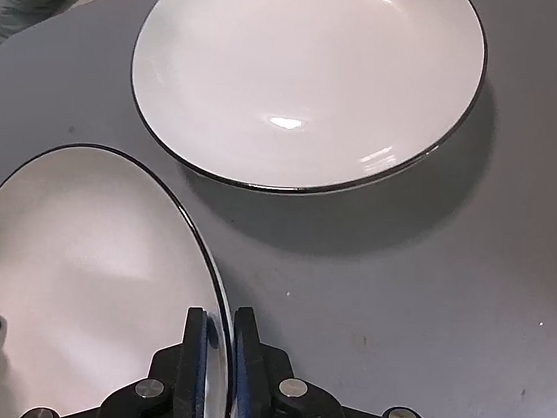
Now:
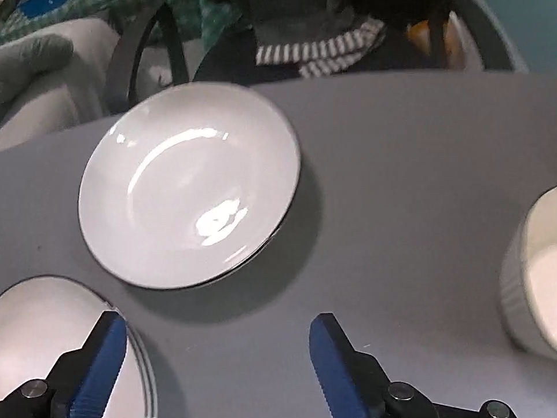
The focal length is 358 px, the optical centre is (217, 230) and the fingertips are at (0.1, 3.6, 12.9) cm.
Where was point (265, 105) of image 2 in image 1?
out of view
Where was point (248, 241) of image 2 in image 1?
[399, 139]
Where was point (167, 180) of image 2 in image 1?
[272, 39]
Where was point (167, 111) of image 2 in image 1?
out of view
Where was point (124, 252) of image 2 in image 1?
[198, 128]
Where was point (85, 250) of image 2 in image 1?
[138, 120]
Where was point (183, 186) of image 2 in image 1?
[297, 49]
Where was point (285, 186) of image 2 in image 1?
[462, 72]
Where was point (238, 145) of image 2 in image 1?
[386, 7]
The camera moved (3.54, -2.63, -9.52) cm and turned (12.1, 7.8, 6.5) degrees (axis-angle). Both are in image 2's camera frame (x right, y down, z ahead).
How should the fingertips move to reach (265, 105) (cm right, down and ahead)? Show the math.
In image 1: out of view, so can't triangulate
Depth ≈ 26.2 cm
Right of the camera ≈ 3.7 cm
Down from the camera ≈ -9.6 cm
From the fingertips = (right, down, depth) - fingertips = (3.7, -9.6, 26.2) - (0.1, 3.6, 12.9) = (3.6, -13.2, 13.3) cm
If I closed now, would that point be between the fingertips? no
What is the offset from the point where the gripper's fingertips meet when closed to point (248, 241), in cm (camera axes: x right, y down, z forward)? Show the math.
In image 1: (399, 139)
Lens distortion: too large to triangulate
Depth ≈ 23.1 cm
Right of the camera = (x - centre x) * depth / focal length = (248 - 217) * 23.1 / 358 = 2.0 cm
Down from the camera = (y - centre y) * depth / focal length = (241 - 230) * 23.1 / 358 = 0.7 cm
From the fingertips = (right, down, depth) - fingertips = (2.0, 0.7, 23.1) - (0.1, 3.6, 12.9) = (1.9, -2.9, 10.2) cm
If I closed now, would that point be between the fingertips? no
